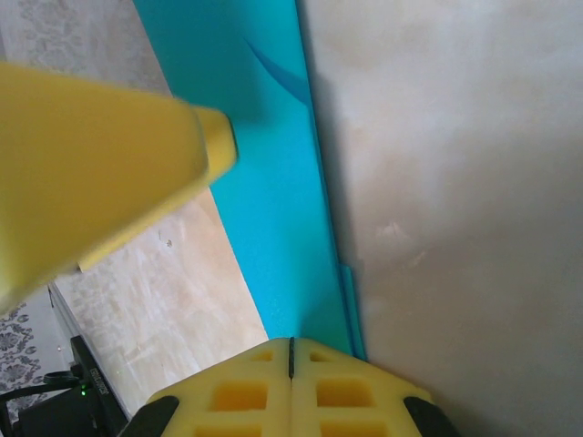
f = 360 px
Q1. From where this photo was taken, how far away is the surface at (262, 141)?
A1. The camera is separated from the surface at (262, 141) by 8 cm.

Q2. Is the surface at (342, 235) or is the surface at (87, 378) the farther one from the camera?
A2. From the camera's viewpoint, the farther of the surface at (342, 235) and the surface at (87, 378) is the surface at (87, 378).

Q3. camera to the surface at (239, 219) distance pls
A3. The surface at (239, 219) has a depth from the camera of 10 cm.

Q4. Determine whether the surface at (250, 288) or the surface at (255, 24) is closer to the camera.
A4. The nearer to the camera, of the surface at (250, 288) and the surface at (255, 24), is the surface at (255, 24).

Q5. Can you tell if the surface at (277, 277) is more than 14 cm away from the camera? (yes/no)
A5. no

